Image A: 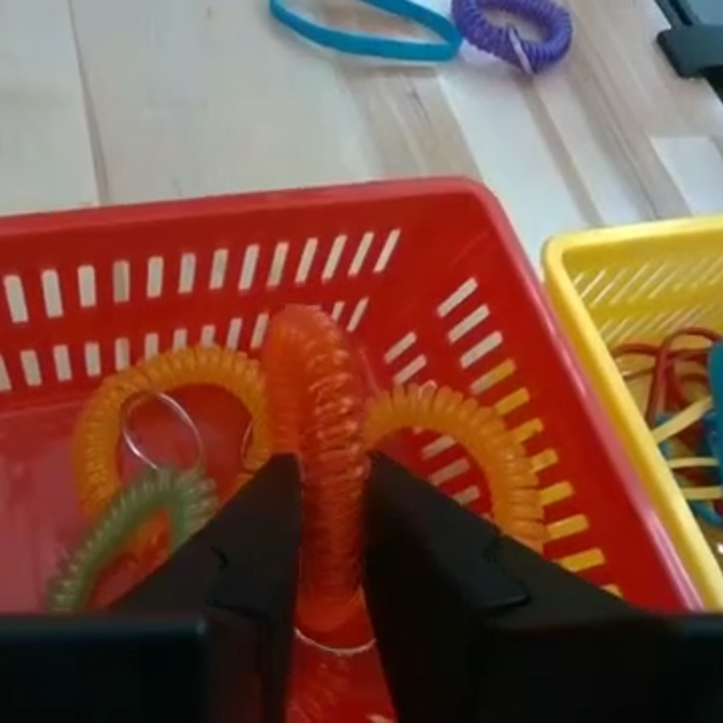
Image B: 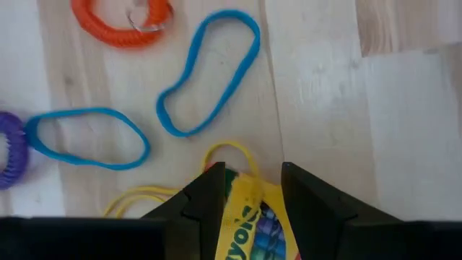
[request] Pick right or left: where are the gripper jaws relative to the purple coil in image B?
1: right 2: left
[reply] 1
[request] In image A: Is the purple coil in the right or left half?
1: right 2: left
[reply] 1
